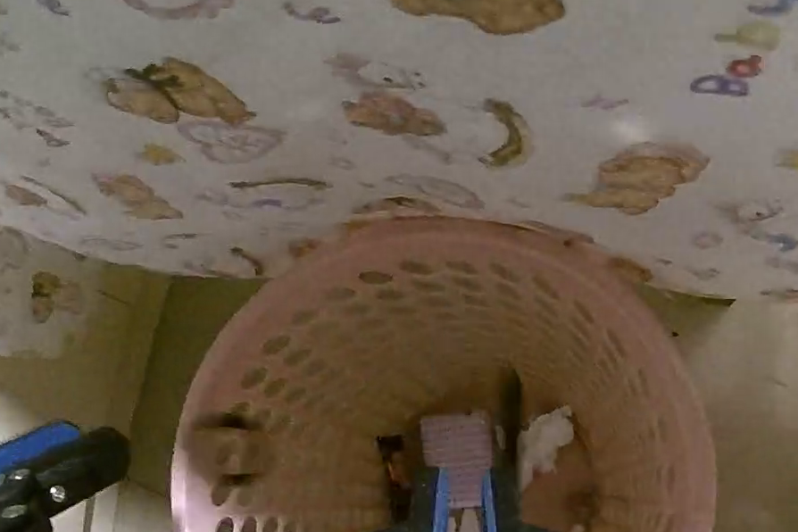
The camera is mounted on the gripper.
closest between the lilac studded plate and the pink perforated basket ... pink perforated basket
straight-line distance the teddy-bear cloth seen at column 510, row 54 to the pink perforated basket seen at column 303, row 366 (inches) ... 10
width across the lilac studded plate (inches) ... 2
